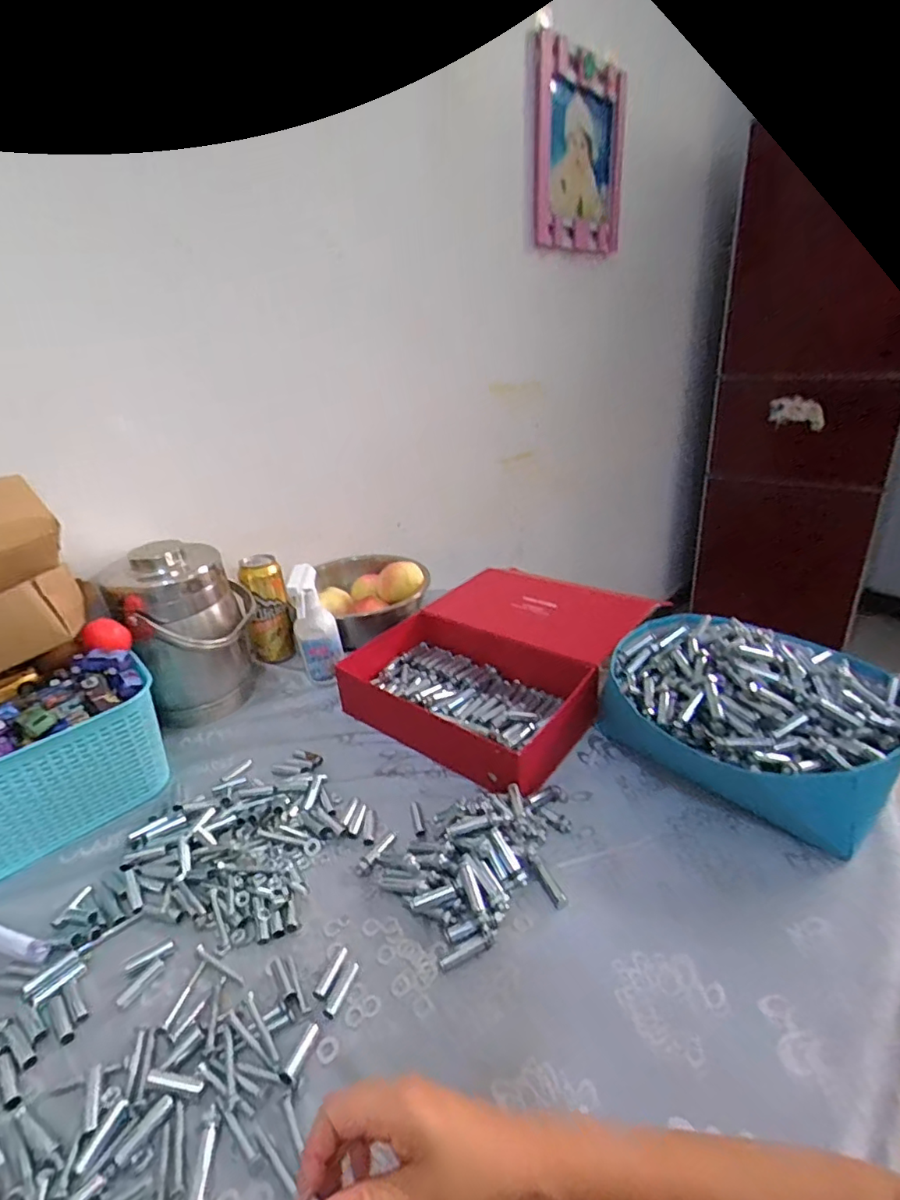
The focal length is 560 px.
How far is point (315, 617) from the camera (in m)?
0.768
